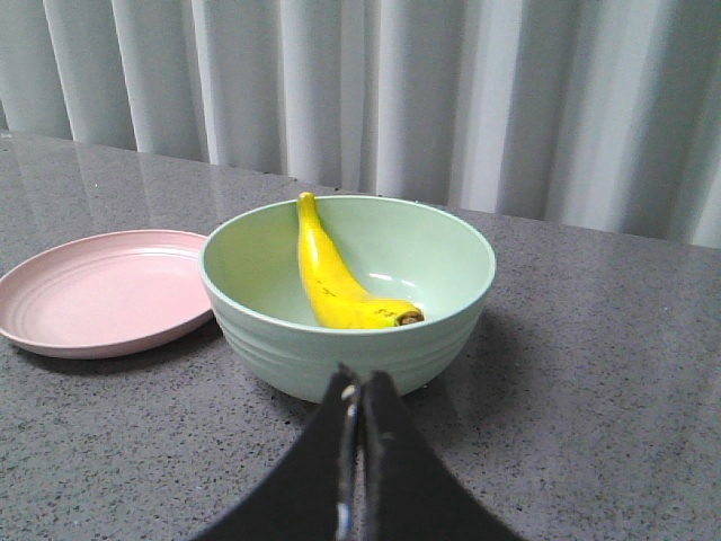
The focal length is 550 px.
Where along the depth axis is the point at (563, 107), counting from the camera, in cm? 63.0
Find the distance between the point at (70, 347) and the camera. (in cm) 38.8
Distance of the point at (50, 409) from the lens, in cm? 36.6
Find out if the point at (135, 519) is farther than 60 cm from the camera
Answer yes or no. no
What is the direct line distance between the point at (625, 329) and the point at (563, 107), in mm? 286
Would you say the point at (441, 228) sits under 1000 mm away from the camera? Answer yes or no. yes
